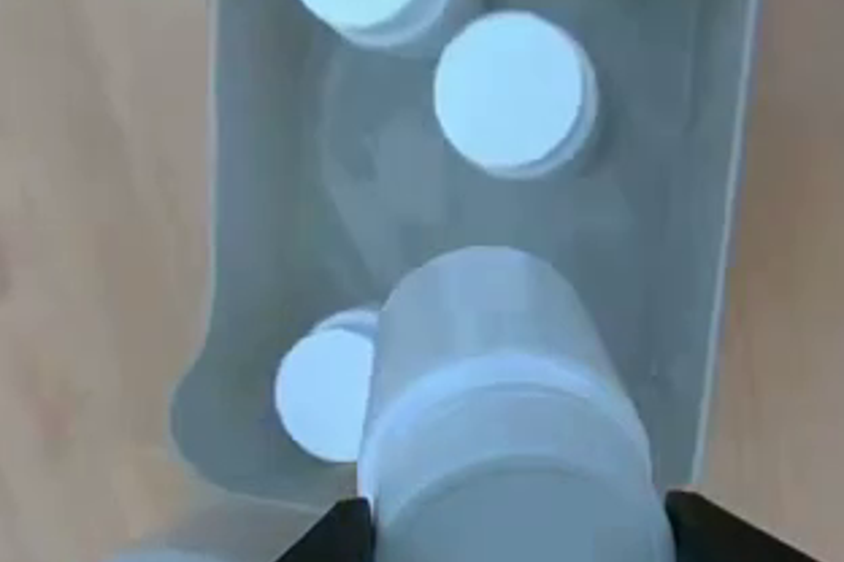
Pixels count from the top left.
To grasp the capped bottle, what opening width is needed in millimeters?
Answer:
39
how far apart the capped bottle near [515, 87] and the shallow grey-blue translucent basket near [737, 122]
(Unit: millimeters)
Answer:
53
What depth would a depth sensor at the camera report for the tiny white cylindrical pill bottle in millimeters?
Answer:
100
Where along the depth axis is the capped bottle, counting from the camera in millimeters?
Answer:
210
